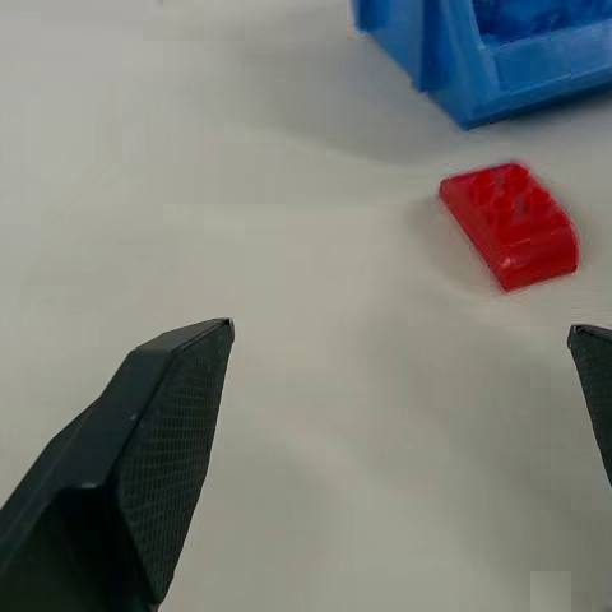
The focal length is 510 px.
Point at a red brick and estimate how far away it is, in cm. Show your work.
Pixel: (509, 223)
Edge pixels: (476, 247), (552, 195)
Span in the image = sqrt((552 - 476)**2 + (247 - 195)**2) = 92 px
True span ~ 3.3 cm
Distance from the camera = focal length * true span / span in the image = 510 * 3.3 / 92 = 18.3 cm
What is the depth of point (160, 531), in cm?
6.7
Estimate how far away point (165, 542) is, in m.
0.07
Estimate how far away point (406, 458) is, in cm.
12.5
